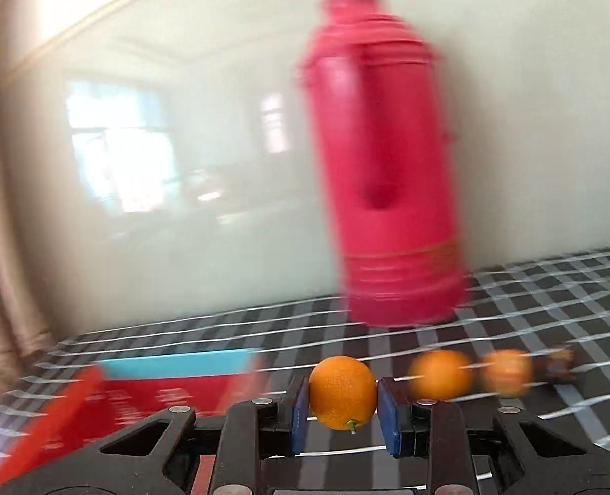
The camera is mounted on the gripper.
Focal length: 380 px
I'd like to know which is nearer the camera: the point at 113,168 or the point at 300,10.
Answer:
point at 300,10
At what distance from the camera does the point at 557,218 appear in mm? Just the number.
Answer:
440
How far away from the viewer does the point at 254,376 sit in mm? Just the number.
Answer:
251
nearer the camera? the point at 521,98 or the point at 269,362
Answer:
point at 269,362
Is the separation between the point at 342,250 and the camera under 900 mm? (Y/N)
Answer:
Y.
